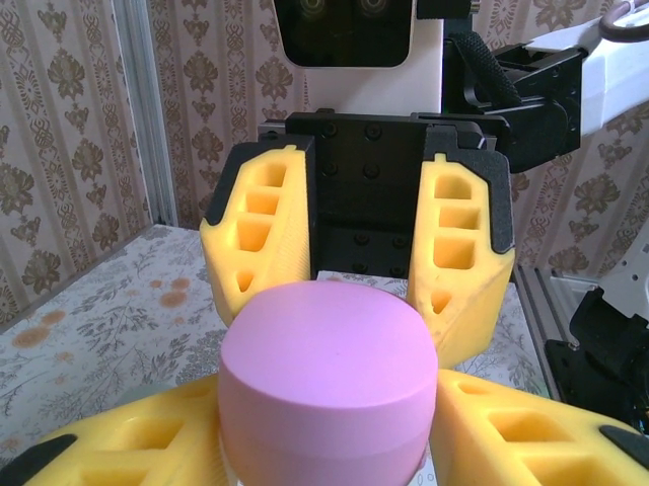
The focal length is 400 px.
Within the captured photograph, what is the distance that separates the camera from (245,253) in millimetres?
107

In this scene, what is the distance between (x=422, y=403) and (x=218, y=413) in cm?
3.7

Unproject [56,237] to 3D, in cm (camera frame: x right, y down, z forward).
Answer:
(-43.6, -1.0, 62.7)

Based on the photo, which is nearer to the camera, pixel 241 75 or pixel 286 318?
pixel 286 318

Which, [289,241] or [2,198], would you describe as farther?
[2,198]

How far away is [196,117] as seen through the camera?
0.758 metres

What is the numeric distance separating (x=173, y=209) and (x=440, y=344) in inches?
33.89

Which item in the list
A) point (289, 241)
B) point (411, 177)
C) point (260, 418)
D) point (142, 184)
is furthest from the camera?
point (142, 184)

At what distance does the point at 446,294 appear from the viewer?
0.095 m

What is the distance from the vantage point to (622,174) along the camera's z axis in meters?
0.626

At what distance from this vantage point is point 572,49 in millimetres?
222

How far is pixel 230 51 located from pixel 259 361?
732 millimetres

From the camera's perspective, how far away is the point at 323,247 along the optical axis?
169 mm

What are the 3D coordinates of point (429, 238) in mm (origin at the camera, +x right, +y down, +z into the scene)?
(27, -1, 105)

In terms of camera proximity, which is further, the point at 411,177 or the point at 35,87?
the point at 35,87

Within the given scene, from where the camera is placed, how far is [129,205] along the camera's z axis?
30.92 inches

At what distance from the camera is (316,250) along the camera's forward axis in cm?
16.6

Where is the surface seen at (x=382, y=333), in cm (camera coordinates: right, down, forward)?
(1.0, 1.7, 7.3)

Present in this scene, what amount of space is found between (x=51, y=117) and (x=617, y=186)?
89.3cm

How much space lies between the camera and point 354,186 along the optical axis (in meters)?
0.155

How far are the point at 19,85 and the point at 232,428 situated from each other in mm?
669

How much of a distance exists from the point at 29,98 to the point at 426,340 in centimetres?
68.5

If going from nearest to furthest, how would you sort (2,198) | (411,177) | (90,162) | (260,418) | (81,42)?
(260,418)
(411,177)
(2,198)
(81,42)
(90,162)
